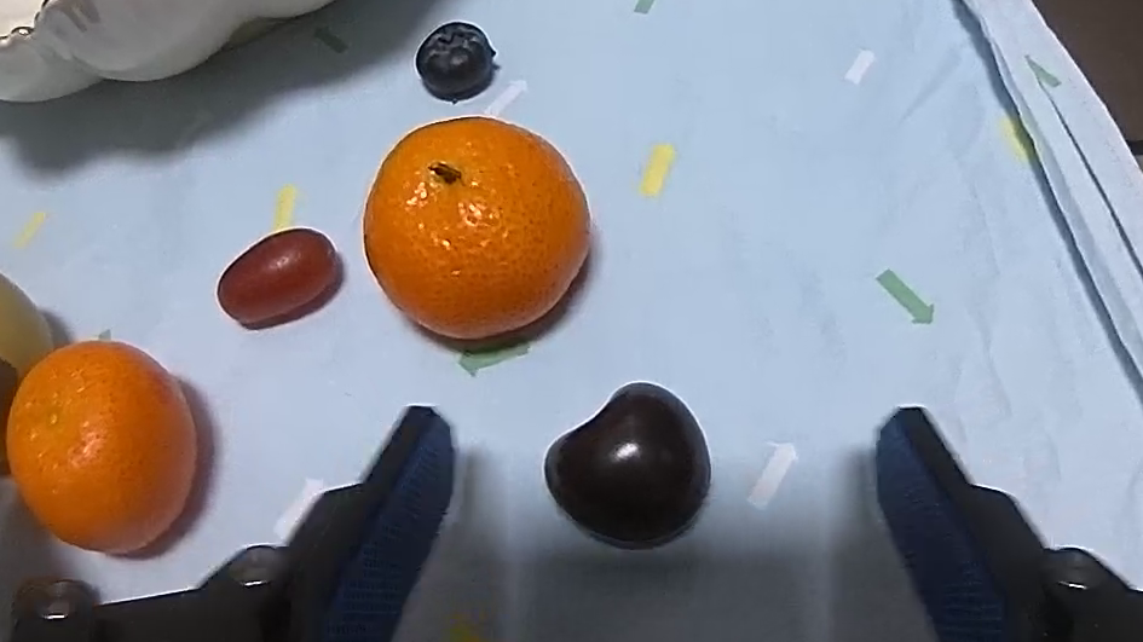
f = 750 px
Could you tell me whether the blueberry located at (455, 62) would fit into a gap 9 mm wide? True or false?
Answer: False.
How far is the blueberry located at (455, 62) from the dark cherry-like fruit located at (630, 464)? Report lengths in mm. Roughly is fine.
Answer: 116 mm.
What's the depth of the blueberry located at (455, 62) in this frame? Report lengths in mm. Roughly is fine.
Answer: 186 mm.
